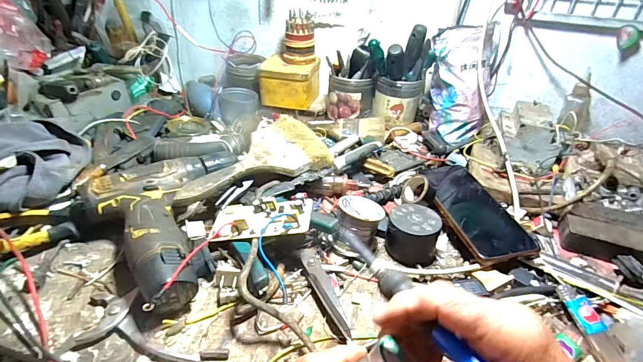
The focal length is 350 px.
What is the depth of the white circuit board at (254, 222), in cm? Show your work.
Opposite edges: (213, 222), (312, 212)
Actual size ~ 10.9 cm
Size in pixels = sqrt((312 - 213)**2 + (222 - 212)**2) = 100 px
Depth = focal length * actual size / size in pixels = 350 * 10.9 / 100 = 38.1 cm
